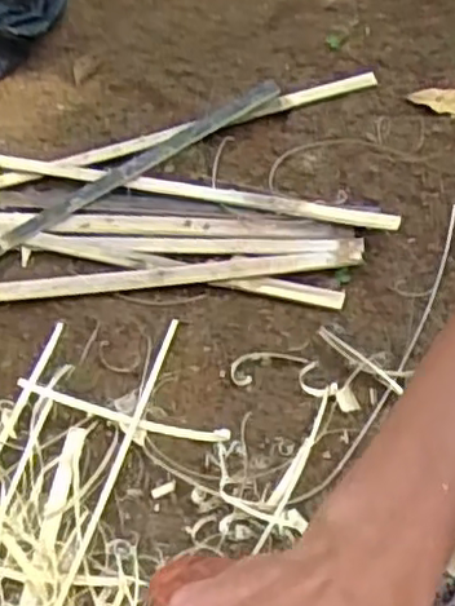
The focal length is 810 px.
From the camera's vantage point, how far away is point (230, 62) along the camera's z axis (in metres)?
1.21

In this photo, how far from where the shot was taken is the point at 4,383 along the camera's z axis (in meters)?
0.91

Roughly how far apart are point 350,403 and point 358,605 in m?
0.55

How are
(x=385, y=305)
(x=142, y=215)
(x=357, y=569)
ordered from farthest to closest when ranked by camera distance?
(x=142, y=215), (x=385, y=305), (x=357, y=569)

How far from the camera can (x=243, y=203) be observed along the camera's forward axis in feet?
3.25

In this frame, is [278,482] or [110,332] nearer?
[278,482]

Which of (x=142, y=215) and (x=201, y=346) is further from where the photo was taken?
(x=142, y=215)

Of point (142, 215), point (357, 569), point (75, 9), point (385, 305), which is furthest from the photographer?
point (75, 9)

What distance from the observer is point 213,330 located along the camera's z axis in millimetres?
918

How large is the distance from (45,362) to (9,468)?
0.13m

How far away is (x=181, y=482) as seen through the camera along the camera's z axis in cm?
81.2

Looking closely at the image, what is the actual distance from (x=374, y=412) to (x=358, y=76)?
51.5 cm

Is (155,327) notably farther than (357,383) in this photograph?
Yes

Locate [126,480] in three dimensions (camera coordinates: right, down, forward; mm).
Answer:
(-100, 177, 828)

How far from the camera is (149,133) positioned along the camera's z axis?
1121mm

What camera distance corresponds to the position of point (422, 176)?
1.00m

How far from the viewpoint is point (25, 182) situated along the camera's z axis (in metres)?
1.11

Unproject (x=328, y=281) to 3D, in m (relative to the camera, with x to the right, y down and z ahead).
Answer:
(0.117, -0.025, 0.925)

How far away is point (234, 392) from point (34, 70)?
0.69m

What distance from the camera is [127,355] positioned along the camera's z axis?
911 mm

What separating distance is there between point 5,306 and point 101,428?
216mm

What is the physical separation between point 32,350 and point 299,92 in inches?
19.82

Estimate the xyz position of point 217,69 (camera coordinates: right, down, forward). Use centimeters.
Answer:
(-1.4, -34.8, 119.5)
